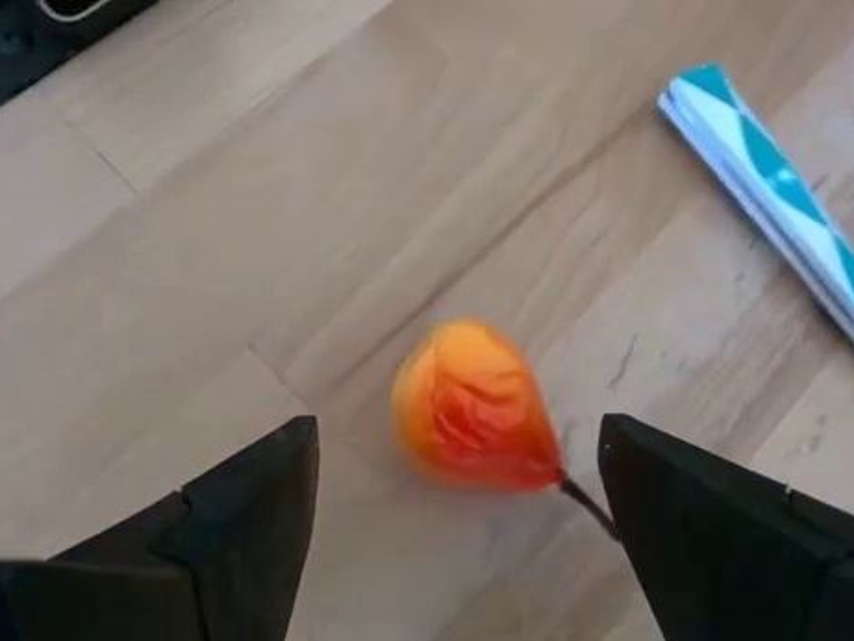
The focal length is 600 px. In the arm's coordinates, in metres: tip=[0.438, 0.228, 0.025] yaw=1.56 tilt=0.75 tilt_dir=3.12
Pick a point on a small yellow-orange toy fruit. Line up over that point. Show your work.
Small yellow-orange toy fruit: at (473, 402)
Spot straight below the gripper: (456, 438)
Offset right in the picture ≈ 0.002 m
Offset up in the picture ≈ 0.005 m
Picture right, in the arm's axes = (cos(yaw), sin(yaw)) = (cos(1.56), sin(1.56)) = (0.011, 1.000)
Picture up, in the arm's axes = (-sin(yaw), cos(yaw)) = (-1.000, 0.011)
Move = offset right × picture right + offset up × picture up = 0.002 × (0.011, 1.000) + 0.005 × (-1.000, 0.011) = (-0.005, 0.002) m
New position = tip + move = (0.438, 0.228) + (-0.005, 0.002) = (0.433, 0.230) m
Distance to move = √((-0.005)² + 0.002²) = 0.005 m
Lined up before moving (within 0.02 m)? 0.005 < 0.02, so yes
